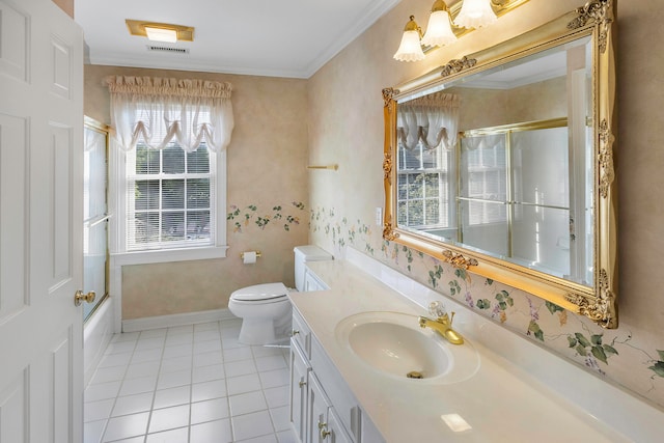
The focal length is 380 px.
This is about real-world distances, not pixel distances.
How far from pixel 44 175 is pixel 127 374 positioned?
1.96m

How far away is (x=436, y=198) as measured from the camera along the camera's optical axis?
1.78 m

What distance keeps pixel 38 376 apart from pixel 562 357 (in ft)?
5.40

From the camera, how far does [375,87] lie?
2.33 meters

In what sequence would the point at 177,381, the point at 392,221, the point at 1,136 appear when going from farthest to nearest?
the point at 177,381 > the point at 392,221 > the point at 1,136

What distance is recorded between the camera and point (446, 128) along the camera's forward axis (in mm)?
1688

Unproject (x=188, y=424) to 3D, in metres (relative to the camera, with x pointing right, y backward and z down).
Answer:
(-0.81, -2.18, 1.15)

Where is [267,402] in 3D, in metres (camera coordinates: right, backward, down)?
(-0.41, -2.41, 1.13)

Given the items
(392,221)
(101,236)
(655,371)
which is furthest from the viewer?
(101,236)

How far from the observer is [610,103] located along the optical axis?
3.14ft

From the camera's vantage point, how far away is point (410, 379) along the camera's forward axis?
119 centimetres

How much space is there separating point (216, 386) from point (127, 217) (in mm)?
1760

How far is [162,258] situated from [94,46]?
180cm

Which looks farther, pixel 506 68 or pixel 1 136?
pixel 506 68

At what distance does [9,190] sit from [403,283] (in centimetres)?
164

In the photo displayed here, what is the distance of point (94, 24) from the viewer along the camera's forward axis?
256cm

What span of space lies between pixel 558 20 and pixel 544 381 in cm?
106

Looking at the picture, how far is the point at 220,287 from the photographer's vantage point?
372 cm

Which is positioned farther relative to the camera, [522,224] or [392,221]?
[392,221]

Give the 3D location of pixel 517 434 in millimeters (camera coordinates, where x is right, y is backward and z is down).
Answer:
(454, -943, 522)

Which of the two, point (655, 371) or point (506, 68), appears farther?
point (506, 68)

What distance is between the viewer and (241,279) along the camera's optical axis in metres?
3.77

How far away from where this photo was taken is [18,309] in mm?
1158
